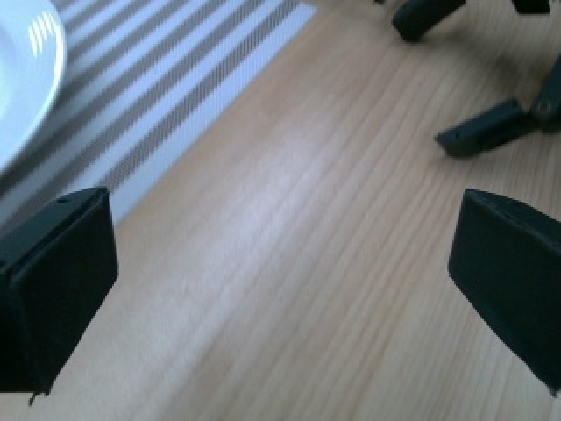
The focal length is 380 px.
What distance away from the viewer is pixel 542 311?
0.236 ft

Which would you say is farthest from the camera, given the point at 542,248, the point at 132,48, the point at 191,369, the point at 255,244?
the point at 132,48

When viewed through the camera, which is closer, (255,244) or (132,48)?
(255,244)

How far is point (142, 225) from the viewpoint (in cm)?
18.9

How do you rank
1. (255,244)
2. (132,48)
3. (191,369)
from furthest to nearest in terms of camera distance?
(132,48), (255,244), (191,369)

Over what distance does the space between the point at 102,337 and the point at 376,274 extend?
0.422 ft

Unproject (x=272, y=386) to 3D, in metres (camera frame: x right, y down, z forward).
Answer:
(-0.003, 0.074, 0.159)

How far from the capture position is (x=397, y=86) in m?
0.245

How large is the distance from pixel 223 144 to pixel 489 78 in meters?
0.177

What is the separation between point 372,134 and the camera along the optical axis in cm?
22.5

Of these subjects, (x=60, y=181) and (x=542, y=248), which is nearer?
(x=542, y=248)

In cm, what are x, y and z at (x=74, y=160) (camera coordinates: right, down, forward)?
(-11.4, -2.8, 20.4)

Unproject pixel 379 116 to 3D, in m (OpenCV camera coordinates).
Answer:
(0.059, -0.056, 0.232)

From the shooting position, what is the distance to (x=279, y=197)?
201 millimetres

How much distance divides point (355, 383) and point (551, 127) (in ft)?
0.483

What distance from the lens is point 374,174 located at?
0.212 metres

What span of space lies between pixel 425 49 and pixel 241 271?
0.647 ft

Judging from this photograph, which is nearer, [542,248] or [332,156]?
[542,248]

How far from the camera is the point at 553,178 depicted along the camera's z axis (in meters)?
0.215

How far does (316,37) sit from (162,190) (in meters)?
0.152

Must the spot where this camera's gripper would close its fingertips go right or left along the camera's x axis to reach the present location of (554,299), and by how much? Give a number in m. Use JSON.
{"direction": "right", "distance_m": 0.045}

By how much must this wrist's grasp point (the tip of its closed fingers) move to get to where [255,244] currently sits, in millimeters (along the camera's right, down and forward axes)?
(-16, 15, 76)

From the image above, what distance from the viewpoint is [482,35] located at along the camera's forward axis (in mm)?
269

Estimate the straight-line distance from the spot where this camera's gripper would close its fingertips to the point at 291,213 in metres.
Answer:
0.086

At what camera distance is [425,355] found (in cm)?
16.9

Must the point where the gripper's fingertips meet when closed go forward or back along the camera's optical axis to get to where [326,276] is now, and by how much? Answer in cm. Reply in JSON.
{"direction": "forward", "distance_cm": 7.1}
